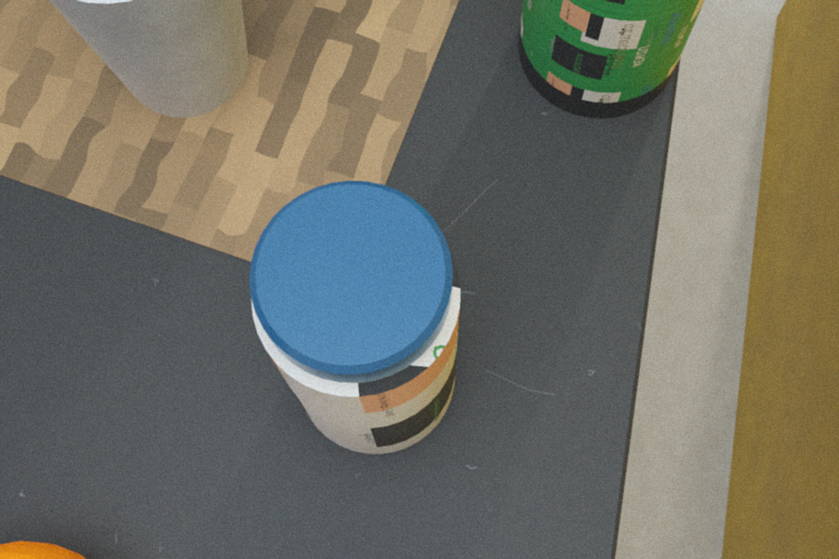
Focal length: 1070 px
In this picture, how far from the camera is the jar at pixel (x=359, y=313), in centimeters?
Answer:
Roughly 28.8 centimetres
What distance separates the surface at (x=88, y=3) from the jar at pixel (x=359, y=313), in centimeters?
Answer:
Roughly 14.9 centimetres
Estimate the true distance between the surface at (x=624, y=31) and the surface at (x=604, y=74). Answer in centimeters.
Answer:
Roughly 3.2 centimetres
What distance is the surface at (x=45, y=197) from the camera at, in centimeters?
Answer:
Roughly 44.7 centimetres
